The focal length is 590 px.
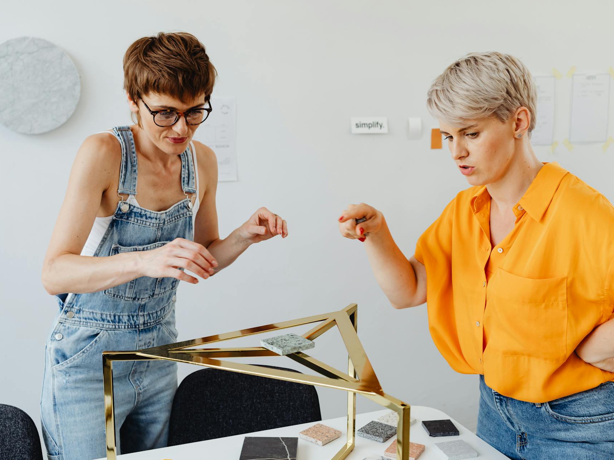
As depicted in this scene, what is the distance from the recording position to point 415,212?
3.08m

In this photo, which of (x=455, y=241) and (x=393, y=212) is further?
(x=393, y=212)

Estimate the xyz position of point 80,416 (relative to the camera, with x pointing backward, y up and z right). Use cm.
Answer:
(-145, -46, -56)

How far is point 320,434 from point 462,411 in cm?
214

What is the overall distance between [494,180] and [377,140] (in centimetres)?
158

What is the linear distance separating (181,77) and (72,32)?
1.30 metres

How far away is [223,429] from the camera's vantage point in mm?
1720

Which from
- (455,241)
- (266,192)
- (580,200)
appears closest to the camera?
(580,200)

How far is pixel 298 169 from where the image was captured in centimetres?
282

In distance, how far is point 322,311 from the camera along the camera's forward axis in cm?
297

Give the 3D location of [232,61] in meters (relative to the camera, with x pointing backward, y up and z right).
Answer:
(-2.64, 0.75, -0.33)

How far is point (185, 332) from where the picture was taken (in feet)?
8.89

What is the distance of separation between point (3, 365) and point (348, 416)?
1737mm

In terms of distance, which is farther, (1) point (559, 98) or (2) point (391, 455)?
(1) point (559, 98)

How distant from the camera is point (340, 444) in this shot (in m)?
1.42

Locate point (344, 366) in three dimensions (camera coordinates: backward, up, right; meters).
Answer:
(-3.04, -0.70, 0.19)

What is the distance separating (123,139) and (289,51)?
1455 mm

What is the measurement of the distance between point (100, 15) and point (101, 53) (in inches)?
5.7

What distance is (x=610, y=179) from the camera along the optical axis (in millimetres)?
3398

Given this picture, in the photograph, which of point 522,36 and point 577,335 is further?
point 522,36

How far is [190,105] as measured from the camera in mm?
1391

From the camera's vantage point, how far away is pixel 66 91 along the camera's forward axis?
2.35 metres

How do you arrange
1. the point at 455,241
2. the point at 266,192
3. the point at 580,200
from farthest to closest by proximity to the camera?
the point at 266,192 → the point at 455,241 → the point at 580,200
